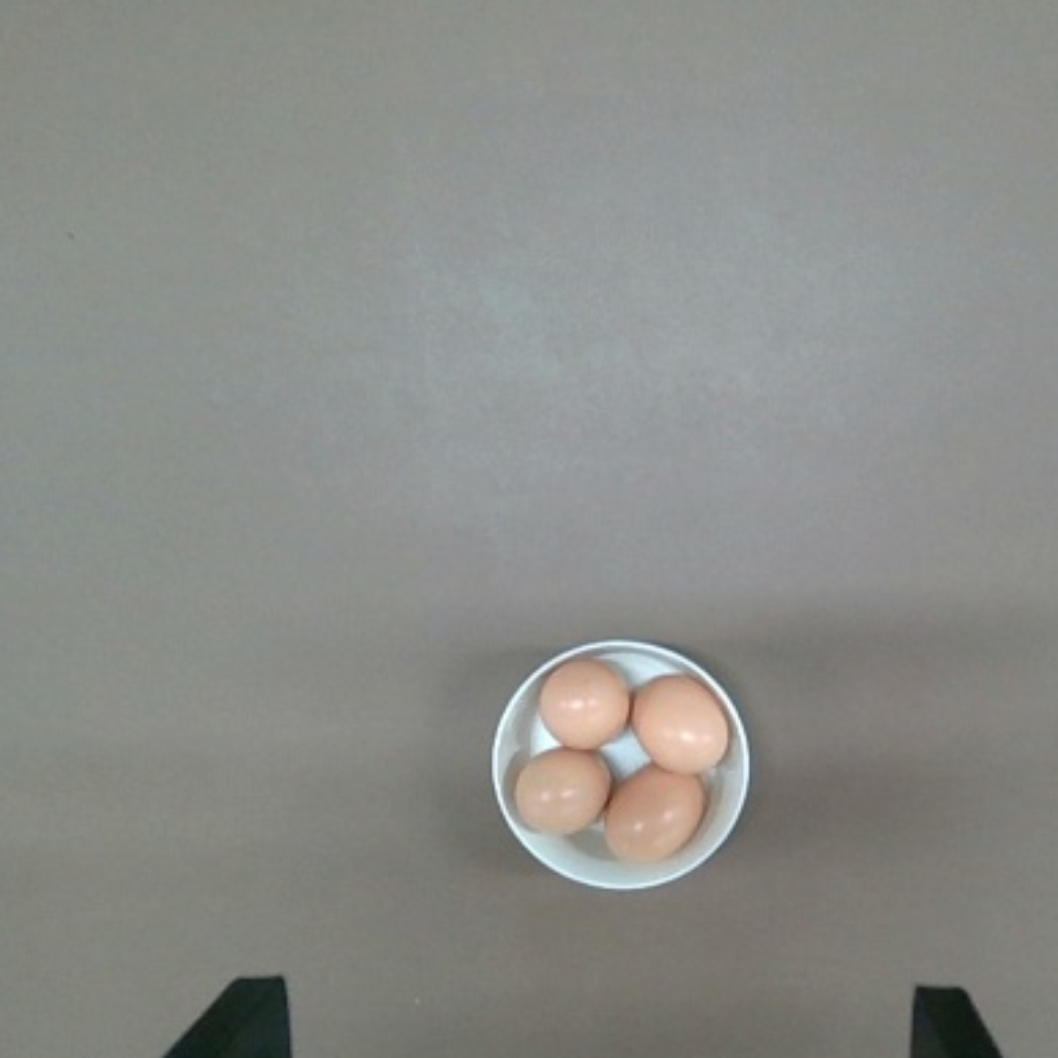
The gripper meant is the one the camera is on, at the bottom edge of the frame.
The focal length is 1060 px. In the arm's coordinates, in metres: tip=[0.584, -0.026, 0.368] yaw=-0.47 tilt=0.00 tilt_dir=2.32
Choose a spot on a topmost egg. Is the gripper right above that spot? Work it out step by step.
Topmost egg: at (583, 698)
Going straight down, the gripper lands at: (653, 661)
Offset right in the image ≈ -0.032 m
Offset up in the image ≈ -0.010 m
Image right, in the arm's axes = (cos(yaw), sin(yaw)) = (cos(-0.47), sin(-0.47)) = (0.892, -0.453)
Image up, in the arm's axes = (-sin(yaw), cos(yaw)) = (0.453, 0.892)
Move = offset right × image right + offset up × image up = -0.032 × (0.892, -0.453) + (-0.010) × (0.453, 0.892) = (-0.033, 0.006) m
New position = tip + move = (0.584, -0.026) + (-0.033, 0.006) = (0.551, -0.020) m
Distance to move = √((-0.033)² + 0.006²) = 0.034 m
Lined up (within 0.02 m)? 0.034 ≥ 0.02, so no
